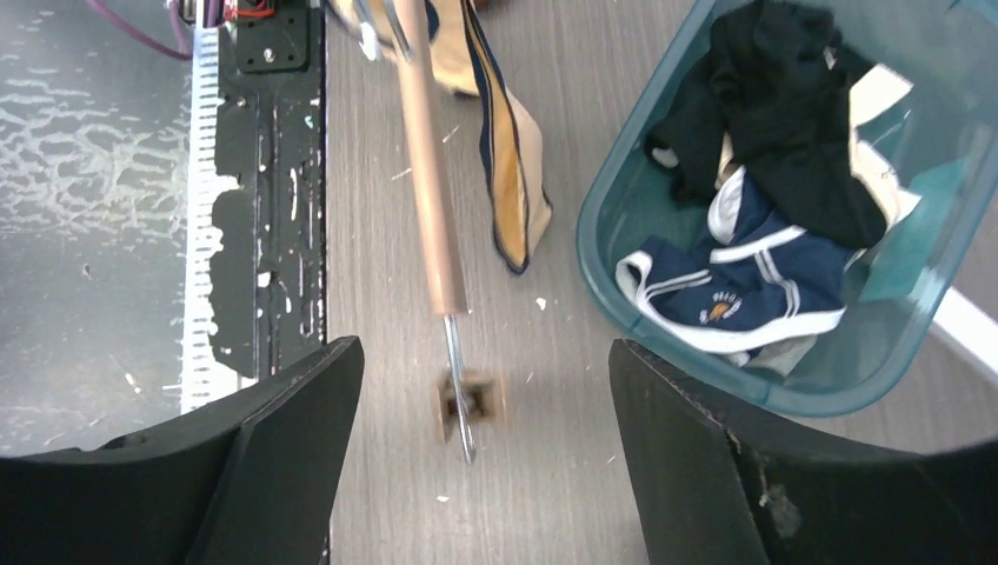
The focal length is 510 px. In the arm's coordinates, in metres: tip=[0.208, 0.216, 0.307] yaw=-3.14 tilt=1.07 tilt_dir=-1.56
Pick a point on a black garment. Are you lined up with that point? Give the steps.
Black garment: at (764, 93)
Spot straight below the gripper: (492, 377)
Gap right in the picture ≈ 0.200 m
Gap up in the picture ≈ 0.202 m
Picture right, in the arm's axes = (cos(yaw), sin(yaw)) = (cos(-3.14), sin(-3.14)) = (-1.000, -0.002)
Picture up, in the arm's axes = (-sin(yaw), cos(yaw)) = (0.002, -1.000)
Move = gap right * picture right + gap up * picture up = 0.200 * (-1.000, -0.002) + 0.202 * (0.002, -1.000) = (-0.200, -0.202) m
Target = tip + move = (0.208, 0.216) + (-0.200, -0.202) = (0.008, 0.014) m
Length of the move = sqrt((-0.200)^2 + (-0.202)^2) = 0.284 m
Lined up (within 0.02 m)? 0.284 >= 0.02, so no
